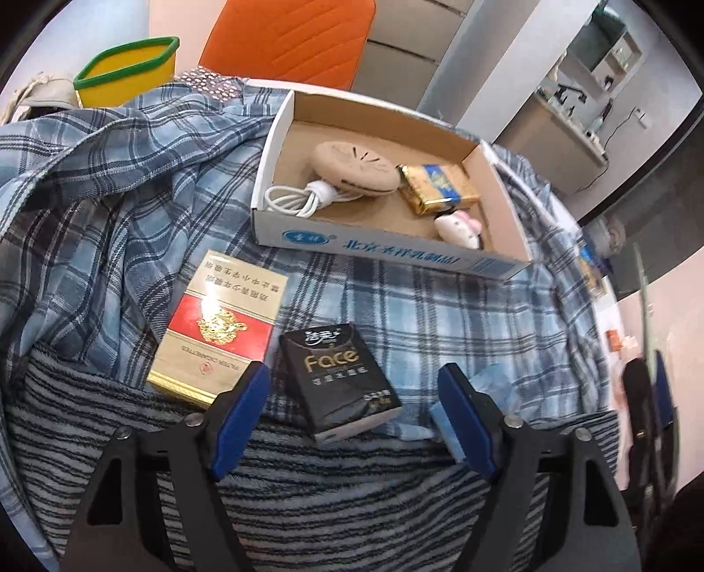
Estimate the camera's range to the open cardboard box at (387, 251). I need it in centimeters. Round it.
20 cm.

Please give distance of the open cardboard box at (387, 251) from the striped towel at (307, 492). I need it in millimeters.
163 mm.

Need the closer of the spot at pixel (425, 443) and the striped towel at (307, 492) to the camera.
The striped towel at (307, 492).

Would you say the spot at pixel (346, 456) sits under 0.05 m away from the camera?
No.

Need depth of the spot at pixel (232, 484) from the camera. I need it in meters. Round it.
0.09 m.

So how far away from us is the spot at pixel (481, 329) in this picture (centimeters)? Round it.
22 cm.

